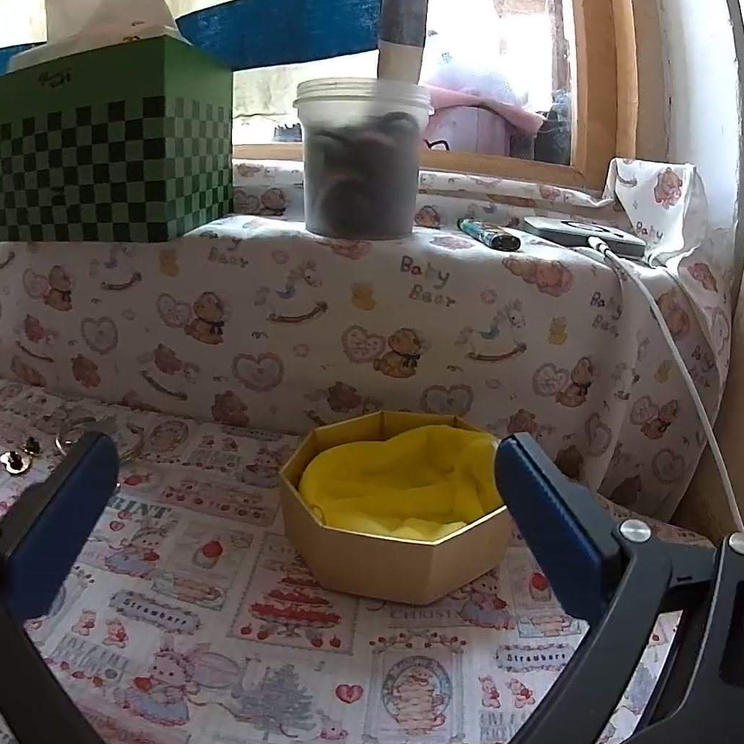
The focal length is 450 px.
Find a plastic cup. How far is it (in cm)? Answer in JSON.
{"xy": [361, 125], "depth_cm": 26.0}
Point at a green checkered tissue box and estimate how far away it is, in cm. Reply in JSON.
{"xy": [102, 145], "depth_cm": 24.8}
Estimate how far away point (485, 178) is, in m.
0.353
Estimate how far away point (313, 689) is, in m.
0.126
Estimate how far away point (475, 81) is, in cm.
39.7
